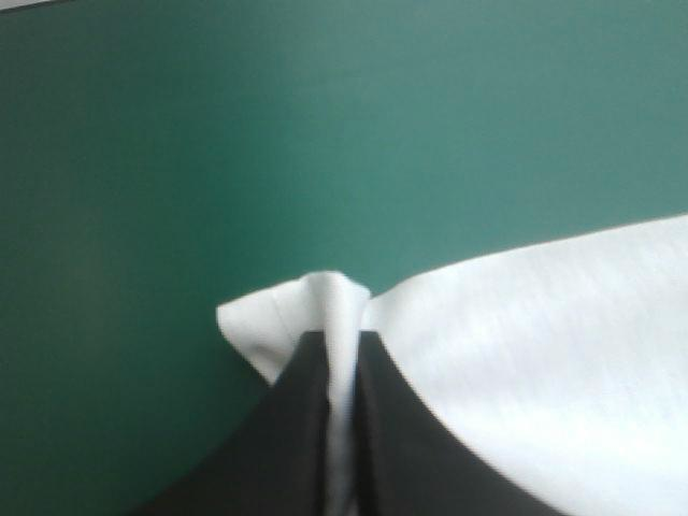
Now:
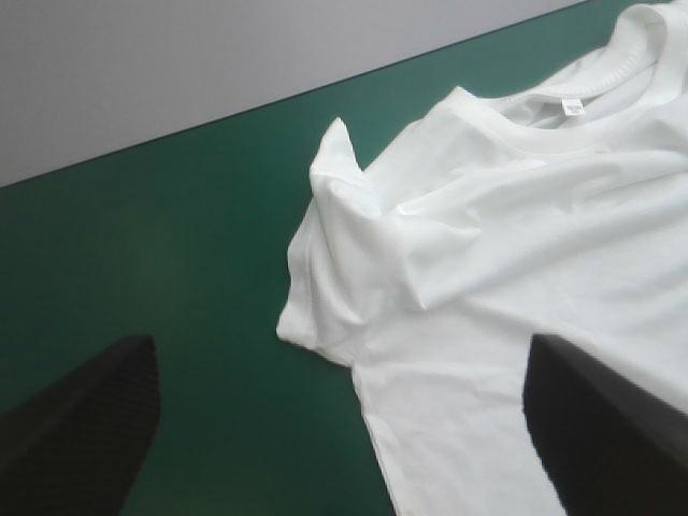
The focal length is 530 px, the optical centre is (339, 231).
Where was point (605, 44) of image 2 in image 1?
out of view
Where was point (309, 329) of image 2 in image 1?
out of view
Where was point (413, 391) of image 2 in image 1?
out of view
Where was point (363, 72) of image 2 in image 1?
out of view
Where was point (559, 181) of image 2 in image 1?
out of view
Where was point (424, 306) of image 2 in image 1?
out of view
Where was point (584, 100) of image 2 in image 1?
out of view
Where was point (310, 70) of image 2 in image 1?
out of view
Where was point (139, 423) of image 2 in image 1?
on the gripper
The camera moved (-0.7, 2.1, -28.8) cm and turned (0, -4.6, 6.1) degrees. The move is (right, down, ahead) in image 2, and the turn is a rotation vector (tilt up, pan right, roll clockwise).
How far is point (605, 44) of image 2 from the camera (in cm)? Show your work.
Same point in image 1: out of view, so can't triangulate
Depth: about 43.7 cm
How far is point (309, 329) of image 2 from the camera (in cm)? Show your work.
Same point in image 1: out of view, so can't triangulate
Depth: about 38.7 cm
